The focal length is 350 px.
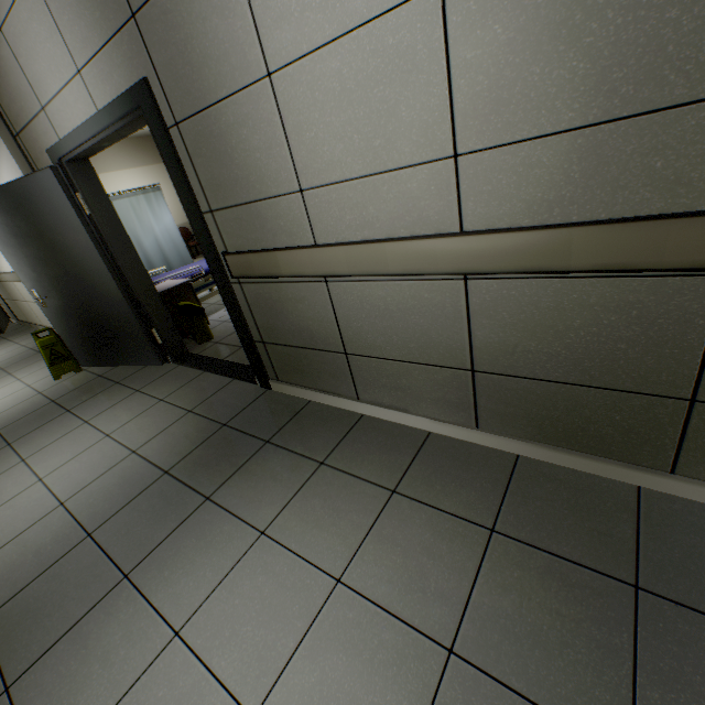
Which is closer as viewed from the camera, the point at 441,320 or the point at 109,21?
the point at 441,320

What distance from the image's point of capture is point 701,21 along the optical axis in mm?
875

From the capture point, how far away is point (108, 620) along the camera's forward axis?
1.60 m

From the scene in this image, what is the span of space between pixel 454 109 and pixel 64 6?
2.51 m

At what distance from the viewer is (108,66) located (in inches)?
83.9

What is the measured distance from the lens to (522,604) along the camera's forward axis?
4.26 feet

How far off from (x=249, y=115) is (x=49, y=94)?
2.11 metres

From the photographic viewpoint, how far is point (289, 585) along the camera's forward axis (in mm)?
1552

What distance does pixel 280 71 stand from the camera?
154cm

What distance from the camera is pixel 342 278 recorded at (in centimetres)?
196

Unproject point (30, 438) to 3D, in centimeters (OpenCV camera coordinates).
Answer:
(-296, 79, 324)

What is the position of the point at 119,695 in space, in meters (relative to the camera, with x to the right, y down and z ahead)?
(-0.88, 1.30, 1.34)

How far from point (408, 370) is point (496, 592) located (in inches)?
42.9

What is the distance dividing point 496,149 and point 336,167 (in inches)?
28.0

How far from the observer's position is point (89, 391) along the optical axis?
12.7 feet

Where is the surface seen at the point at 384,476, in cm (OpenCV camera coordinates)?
(18, 69, 195)

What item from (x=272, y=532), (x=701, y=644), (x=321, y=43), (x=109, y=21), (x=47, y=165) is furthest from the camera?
(x=47, y=165)

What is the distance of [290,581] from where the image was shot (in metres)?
1.57

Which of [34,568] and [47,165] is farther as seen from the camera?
[47,165]

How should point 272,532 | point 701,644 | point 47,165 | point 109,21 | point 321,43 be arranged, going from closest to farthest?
point 701,644
point 321,43
point 272,532
point 109,21
point 47,165

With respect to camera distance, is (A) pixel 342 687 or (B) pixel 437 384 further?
(B) pixel 437 384

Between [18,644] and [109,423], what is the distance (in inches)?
71.9

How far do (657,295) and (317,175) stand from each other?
147 centimetres
